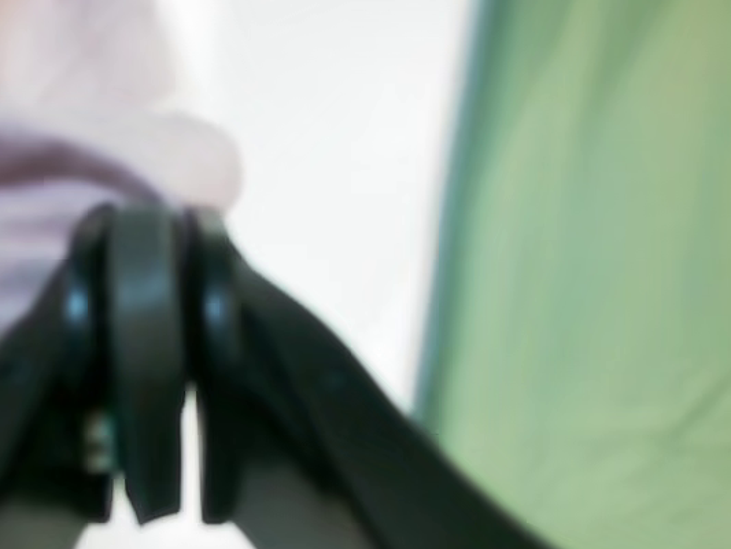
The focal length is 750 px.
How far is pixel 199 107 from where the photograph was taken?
21.2cm

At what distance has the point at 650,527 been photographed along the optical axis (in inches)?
13.68

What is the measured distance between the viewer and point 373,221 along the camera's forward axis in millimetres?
254

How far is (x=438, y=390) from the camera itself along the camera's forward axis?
0.270m

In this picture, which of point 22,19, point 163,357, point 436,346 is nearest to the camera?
point 163,357

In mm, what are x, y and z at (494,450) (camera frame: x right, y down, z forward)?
(44, 64, 287)

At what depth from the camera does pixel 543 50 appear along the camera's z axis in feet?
1.003

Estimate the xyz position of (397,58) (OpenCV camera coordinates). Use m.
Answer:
(0.008, -0.071, 0.261)

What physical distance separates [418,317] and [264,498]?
0.178 m

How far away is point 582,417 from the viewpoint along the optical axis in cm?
31.8

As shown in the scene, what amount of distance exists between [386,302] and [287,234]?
0.044 meters

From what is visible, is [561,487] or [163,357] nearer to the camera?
[163,357]

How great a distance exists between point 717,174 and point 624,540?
0.163 meters

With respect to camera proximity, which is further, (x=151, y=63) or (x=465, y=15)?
(x=465, y=15)

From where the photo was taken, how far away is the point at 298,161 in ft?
0.771

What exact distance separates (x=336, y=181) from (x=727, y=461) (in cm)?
24.7

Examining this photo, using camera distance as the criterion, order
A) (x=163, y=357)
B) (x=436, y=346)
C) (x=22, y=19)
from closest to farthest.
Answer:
(x=163, y=357)
(x=22, y=19)
(x=436, y=346)

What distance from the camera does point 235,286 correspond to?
96mm

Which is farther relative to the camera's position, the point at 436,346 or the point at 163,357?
the point at 436,346

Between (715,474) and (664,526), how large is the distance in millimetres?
40

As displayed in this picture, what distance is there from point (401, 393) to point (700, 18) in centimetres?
22.1

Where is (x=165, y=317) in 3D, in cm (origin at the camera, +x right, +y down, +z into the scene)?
(-2.5, 0.5, 9.0)

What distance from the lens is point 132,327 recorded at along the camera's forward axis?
3.49 inches
